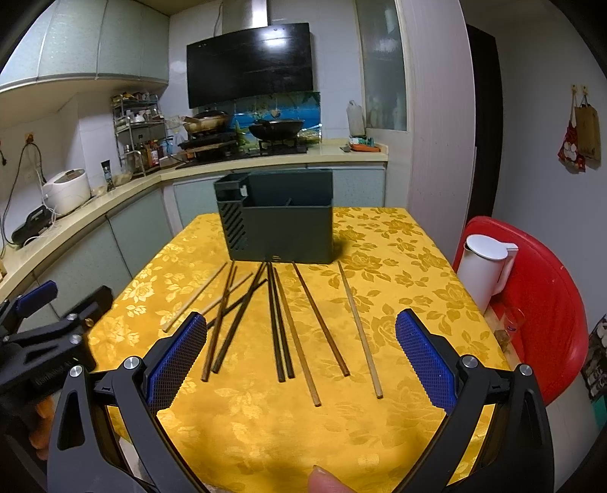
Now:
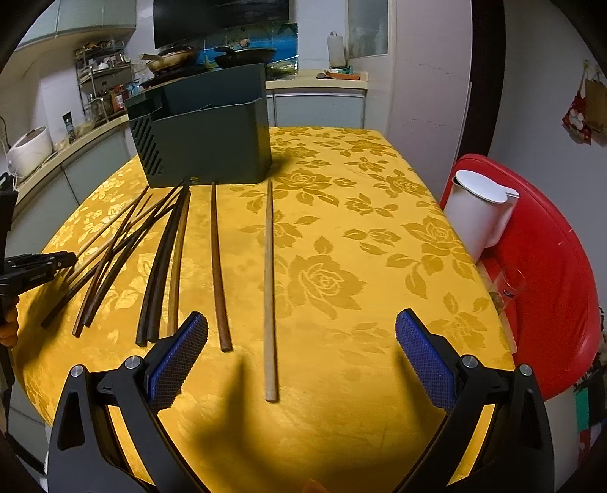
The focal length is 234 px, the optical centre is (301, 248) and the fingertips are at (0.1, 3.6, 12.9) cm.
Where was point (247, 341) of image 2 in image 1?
[359, 368]
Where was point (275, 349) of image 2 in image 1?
[375, 370]
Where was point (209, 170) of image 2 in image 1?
[288, 251]
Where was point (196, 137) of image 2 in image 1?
[283, 227]
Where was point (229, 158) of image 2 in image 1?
[308, 245]
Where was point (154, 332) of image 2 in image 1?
[292, 370]
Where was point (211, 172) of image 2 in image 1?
[290, 253]
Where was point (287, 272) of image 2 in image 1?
[370, 327]
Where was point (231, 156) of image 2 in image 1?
[310, 244]
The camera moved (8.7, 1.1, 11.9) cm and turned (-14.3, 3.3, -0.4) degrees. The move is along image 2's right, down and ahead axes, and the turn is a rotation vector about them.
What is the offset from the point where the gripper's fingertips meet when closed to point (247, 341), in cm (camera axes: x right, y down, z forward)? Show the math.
In image 1: (359, 368)
Lens distortion: too large to triangulate
Estimated depth ≈ 15.0 cm
Right of the camera ≈ -3.7 cm
Down from the camera ≈ 6.4 cm
From the fingertips = (right, down, depth) − fingertips = (-3.7, 6.4, 15.0) − (0.1, 3.6, 12.9) = (-3.8, 2.8, 2.1) cm
Between the fingers? no
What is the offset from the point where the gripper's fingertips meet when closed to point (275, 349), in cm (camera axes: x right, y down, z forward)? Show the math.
In image 1: (375, 370)
Lens distortion: too large to triangulate
Estimated depth ≈ 14.5 cm
Right of the camera ≈ -1.7 cm
Down from the camera ≈ 6.7 cm
From the fingertips = (right, down, depth) − fingertips = (-1.7, 6.7, 14.5) − (0.1, 3.6, 12.9) = (-1.8, 3.1, 1.6) cm
Between the fingers? no
